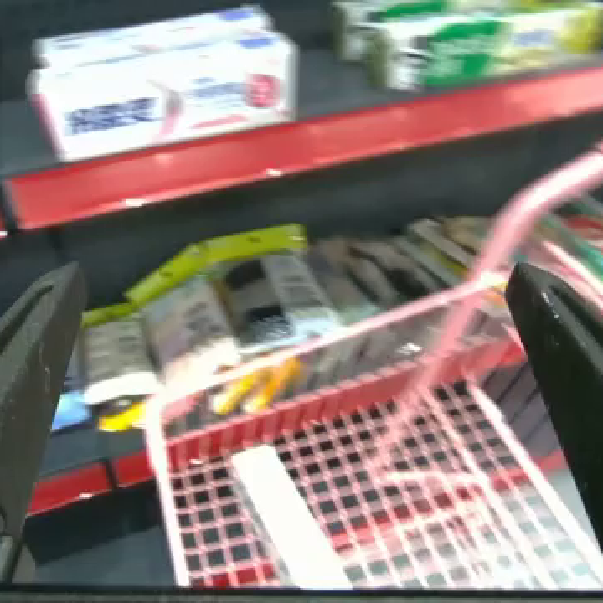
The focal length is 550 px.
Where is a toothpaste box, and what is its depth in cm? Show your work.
Location: (206, 89)
Edges: (159, 52), (174, 141)
Size in the image = sqrt((174 - 159)^2 + (141 - 52)^2) = 90 px
True size: about 6.4 cm
Depth = focal length * true size / size in the image = 550 * 6.4 / 90 = 39.1 cm
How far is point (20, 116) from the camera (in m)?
0.461
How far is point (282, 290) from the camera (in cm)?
73.8
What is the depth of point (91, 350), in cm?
74.1
